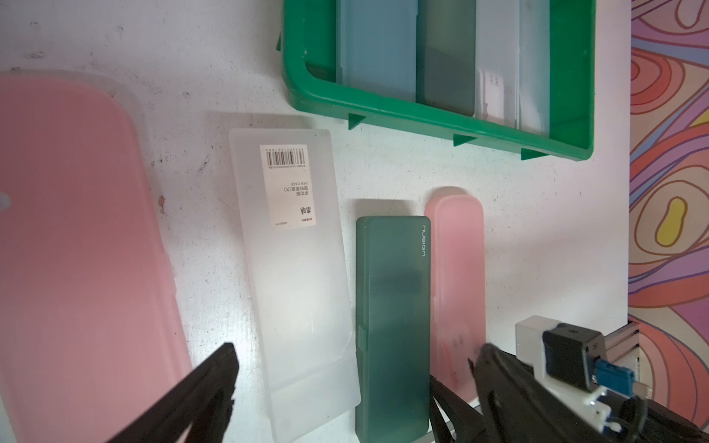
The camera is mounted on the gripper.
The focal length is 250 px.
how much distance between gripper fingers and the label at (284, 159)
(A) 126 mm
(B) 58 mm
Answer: A
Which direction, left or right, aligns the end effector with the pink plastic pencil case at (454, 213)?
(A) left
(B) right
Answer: B
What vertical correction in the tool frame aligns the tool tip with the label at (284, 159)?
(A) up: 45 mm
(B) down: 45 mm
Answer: A
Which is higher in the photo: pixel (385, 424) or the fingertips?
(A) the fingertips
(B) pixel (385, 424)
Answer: A
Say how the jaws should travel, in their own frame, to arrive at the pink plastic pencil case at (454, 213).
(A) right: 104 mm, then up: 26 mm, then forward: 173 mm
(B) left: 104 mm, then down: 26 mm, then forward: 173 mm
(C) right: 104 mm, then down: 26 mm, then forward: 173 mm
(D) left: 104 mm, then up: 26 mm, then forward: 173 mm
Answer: C
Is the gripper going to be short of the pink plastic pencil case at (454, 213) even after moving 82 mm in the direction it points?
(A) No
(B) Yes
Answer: B
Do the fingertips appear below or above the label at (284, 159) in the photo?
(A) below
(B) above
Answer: A
